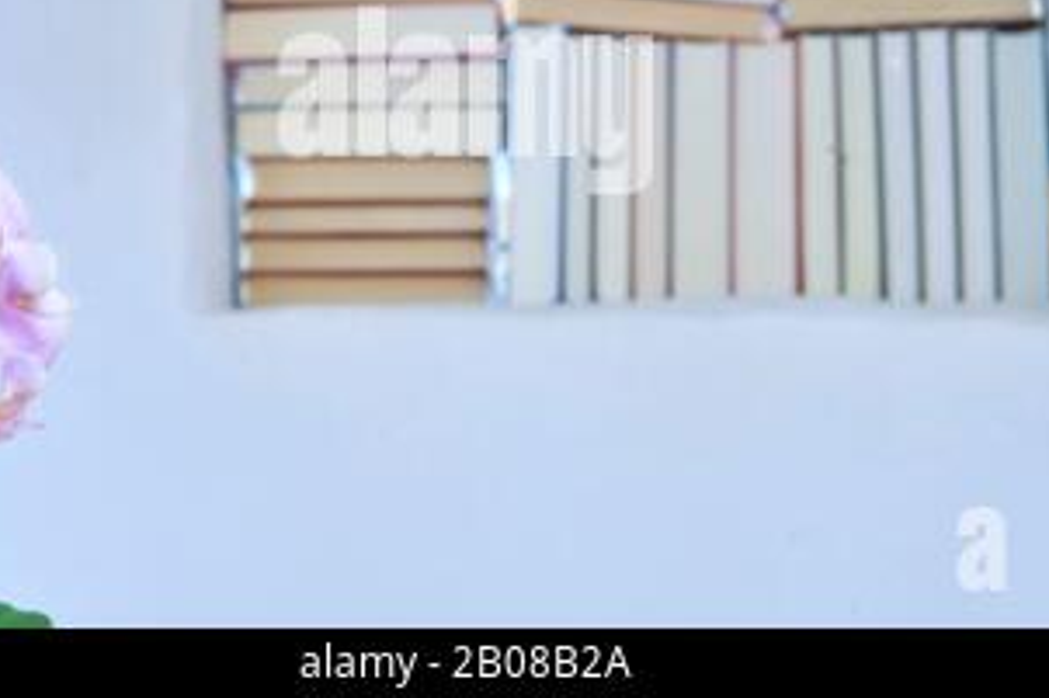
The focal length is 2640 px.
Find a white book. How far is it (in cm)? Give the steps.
Location: (536, 164)
Endpoints: (533, 307), (540, 29)
Apparent size = √((540 - 533)² + (307 - 29)²) = 278 px
Real size ≈ 20.0 cm
Depth = focal length · real size / apparent size = 2640 · 20.0 / 278 = 189.9 cm
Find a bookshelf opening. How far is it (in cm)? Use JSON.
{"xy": [640, 88], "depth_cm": 190.4}
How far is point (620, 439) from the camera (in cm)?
181.6
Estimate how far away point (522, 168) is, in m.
1.895
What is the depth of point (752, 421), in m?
1.817
